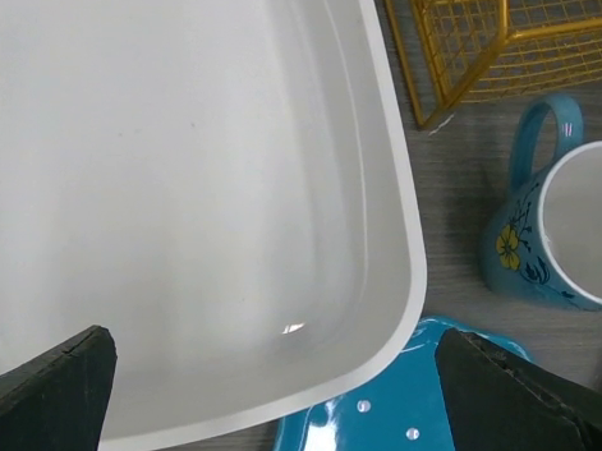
### Would a person facing the camera need to reach to their left to get the blue mug?
yes

### Should a person facing the camera turn left to look at the white tub at 109,156?
no

